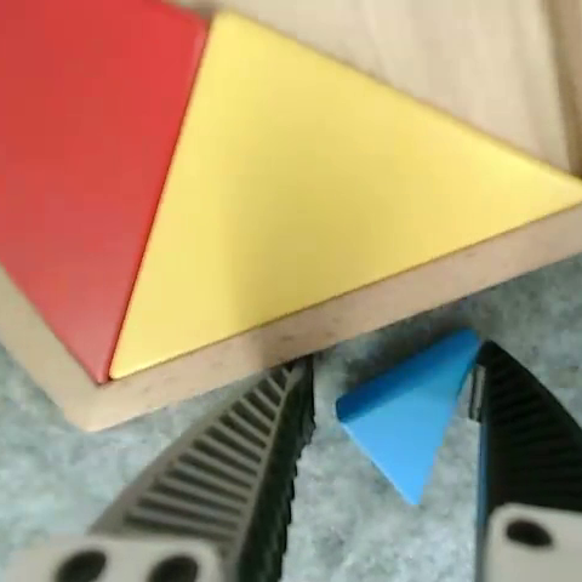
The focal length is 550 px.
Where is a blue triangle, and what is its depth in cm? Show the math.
Position in the image: (410, 414)
Opposite edges: (361, 385), (449, 420)
Size in pixels = √((449 − 361)² + (420 − 385)²) = 95 px
Real size ≈ 2.1 cm
Depth = focal length × real size / size in pixels = 550 × 2.1 / 95 = 12.2 cm
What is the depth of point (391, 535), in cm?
15.5
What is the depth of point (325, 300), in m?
0.109
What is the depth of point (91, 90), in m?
0.089
